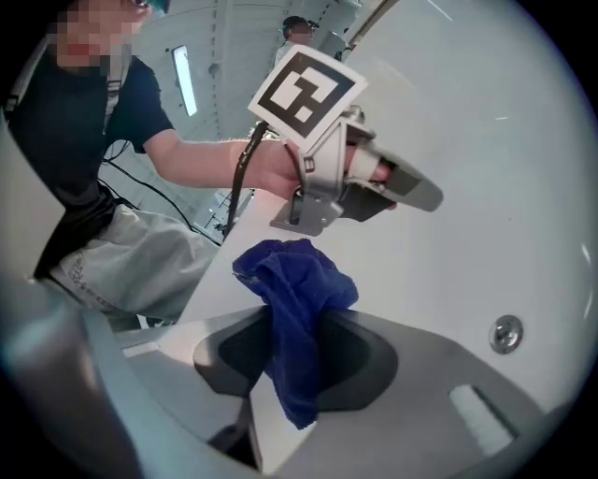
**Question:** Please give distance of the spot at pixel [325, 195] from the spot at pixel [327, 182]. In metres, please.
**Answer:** They're about 0.013 m apart.

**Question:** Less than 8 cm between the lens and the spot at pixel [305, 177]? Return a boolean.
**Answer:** false

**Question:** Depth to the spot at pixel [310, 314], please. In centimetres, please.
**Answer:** It's 8.9 cm away.

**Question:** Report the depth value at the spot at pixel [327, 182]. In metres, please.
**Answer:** Approximately 0.111 m.

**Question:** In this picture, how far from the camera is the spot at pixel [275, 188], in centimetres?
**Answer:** Its depth is about 15.9 cm.

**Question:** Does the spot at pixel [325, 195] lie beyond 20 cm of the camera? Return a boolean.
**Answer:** false

